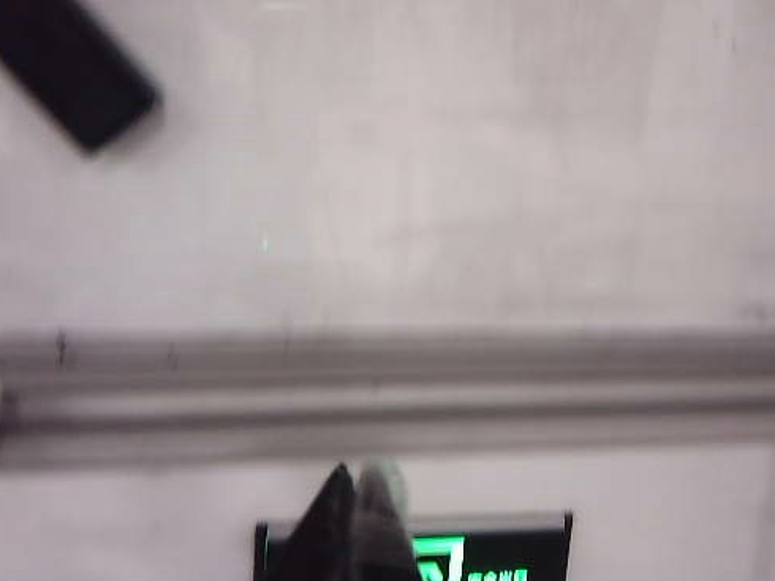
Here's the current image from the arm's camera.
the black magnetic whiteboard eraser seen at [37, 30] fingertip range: 357 mm
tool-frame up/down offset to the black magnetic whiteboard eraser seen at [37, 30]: 39 mm down
